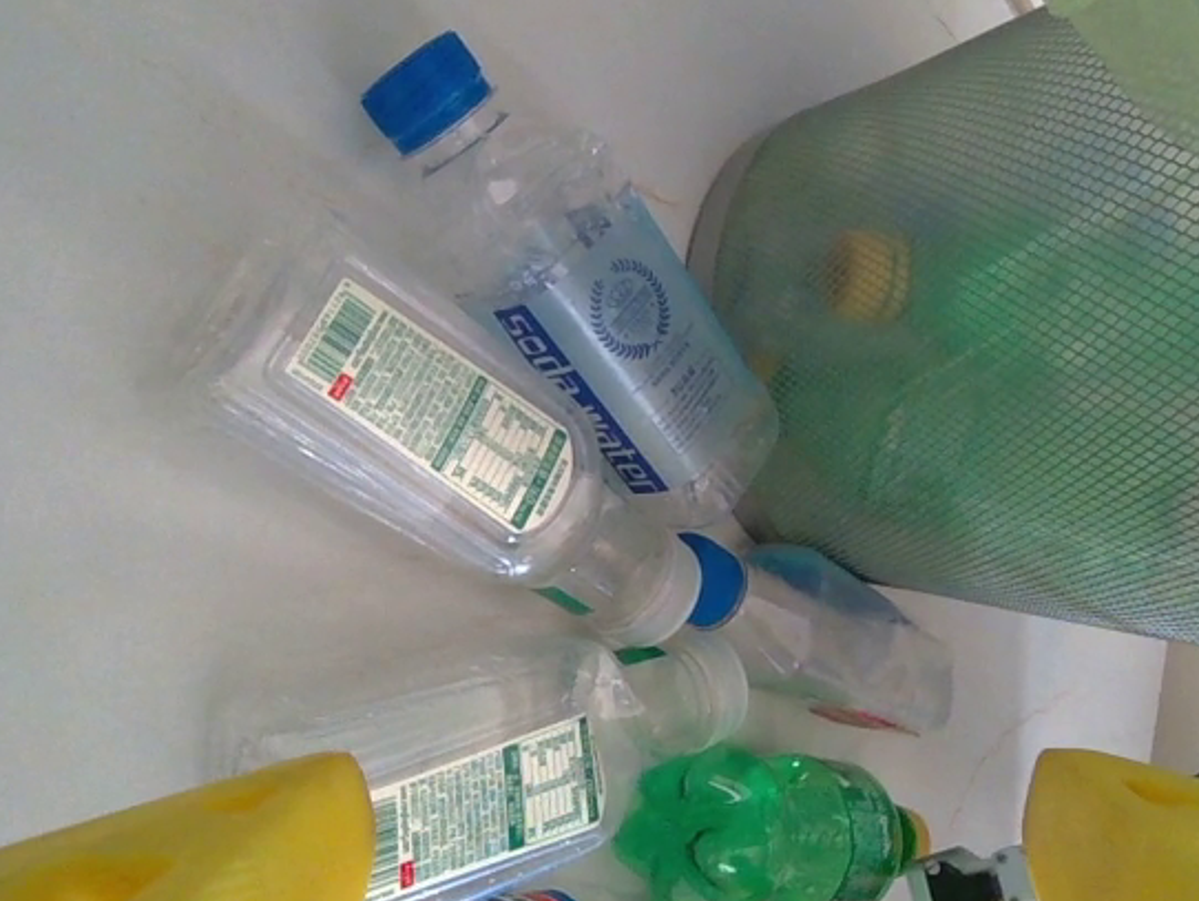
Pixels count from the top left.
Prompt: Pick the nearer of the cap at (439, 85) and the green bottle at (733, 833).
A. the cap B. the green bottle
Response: A

